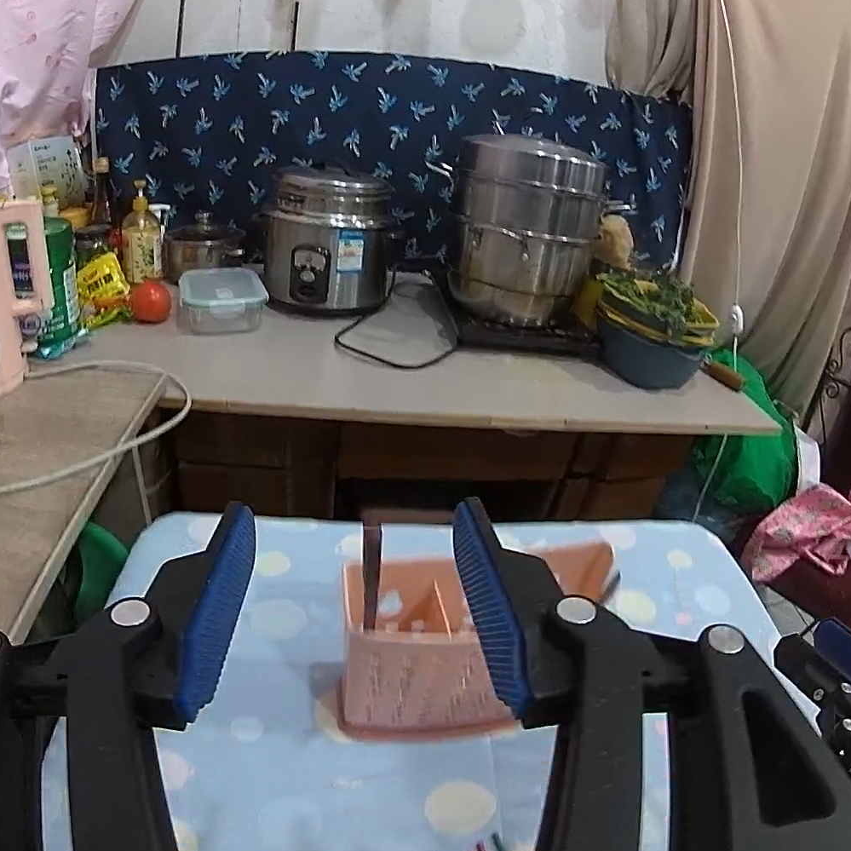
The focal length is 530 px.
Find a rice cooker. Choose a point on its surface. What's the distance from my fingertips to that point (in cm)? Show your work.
Where the fingertips would meet: pixel (350, 510), depth ≈ 13.1 cm
Rice cooker: pixel (333, 234), depth ≈ 89.7 cm
Ahead = object depth − fingertip depth = 89.7 − 13.1 = 76.6 cm
Right of the fingertips ≈ -3.2 cm
Down from the fingertips ≈ -27.9 cm
Distance = √(ahead² + right² + down²) = √(76.6² + (-3.2)² + (-27.9)²) = 81.6 cm
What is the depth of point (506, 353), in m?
0.907
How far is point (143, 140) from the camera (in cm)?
108.9
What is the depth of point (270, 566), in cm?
48.5
